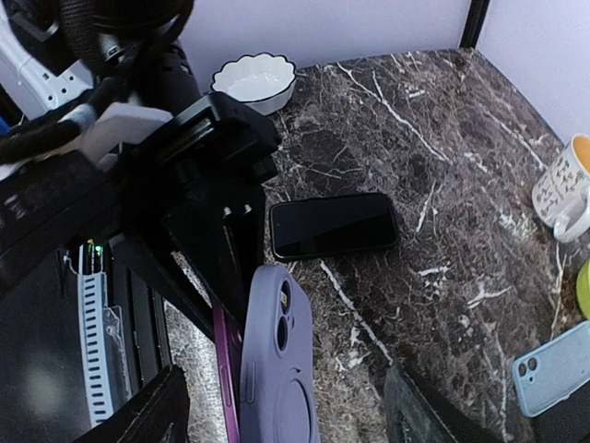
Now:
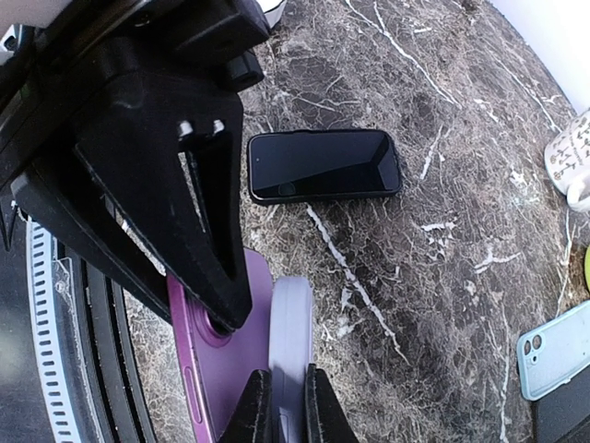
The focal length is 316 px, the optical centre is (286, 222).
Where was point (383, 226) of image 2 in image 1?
[384, 274]
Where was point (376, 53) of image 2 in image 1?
[376, 122]
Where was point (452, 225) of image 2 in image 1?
[445, 269]
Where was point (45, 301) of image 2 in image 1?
[96, 342]
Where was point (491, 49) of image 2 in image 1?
[480, 102]
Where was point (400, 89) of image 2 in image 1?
[397, 153]
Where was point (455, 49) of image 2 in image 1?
[447, 108]
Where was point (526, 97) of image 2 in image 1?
[514, 143]
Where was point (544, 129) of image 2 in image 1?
[532, 170]
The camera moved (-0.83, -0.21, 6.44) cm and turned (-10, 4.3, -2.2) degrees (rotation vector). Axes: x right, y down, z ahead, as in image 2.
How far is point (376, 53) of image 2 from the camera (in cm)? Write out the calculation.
Match in image 1: (376, 122)
Lens distortion: too large to triangulate
Depth ≈ 36.9 cm
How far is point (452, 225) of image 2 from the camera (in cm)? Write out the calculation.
Match in image 1: (445, 269)
Lens distortion: too large to triangulate
Depth ≈ 29.4 cm
